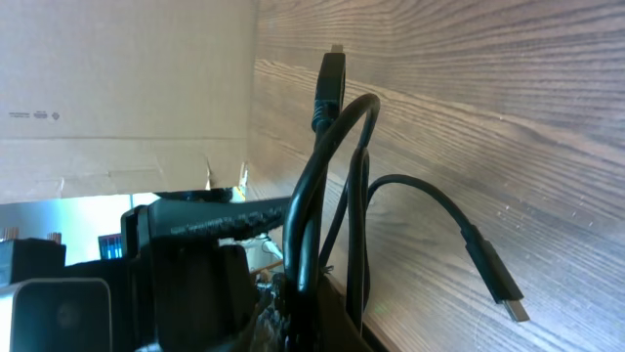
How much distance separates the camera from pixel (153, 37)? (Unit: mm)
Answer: 701 millimeters
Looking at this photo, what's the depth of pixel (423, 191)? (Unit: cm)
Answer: 39.3 centimeters
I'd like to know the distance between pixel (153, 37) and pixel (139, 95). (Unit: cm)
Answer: 13.3 centimeters
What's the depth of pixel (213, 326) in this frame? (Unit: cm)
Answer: 15.6 centimeters
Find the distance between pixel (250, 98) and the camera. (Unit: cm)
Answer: 86.6 centimeters
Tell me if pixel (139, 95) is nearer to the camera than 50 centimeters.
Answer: no
